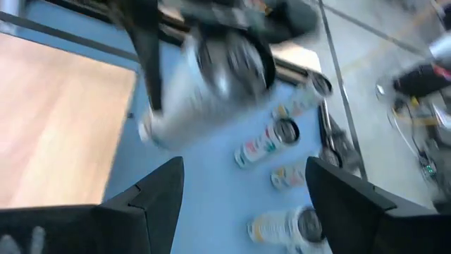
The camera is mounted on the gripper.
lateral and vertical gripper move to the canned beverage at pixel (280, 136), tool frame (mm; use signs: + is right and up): [76, -91]
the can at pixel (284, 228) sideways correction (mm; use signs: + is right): 75
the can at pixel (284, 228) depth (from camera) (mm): 349
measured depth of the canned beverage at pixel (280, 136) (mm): 380
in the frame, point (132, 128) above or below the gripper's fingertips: above
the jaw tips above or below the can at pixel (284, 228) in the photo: above
